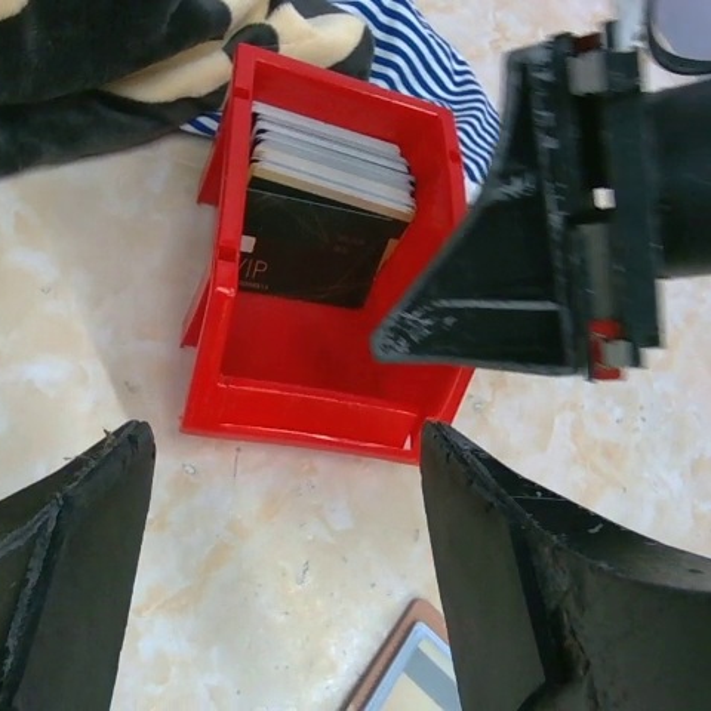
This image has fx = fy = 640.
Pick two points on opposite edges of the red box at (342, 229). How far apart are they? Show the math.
True size ≈ 18.3 cm
Edge pixels: (313, 448), (363, 81)
Apparent size = √((363 − 313)² + (448 − 81)²) = 370 px
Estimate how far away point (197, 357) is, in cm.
25.5
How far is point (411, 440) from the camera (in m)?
0.295
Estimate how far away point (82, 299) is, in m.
0.308
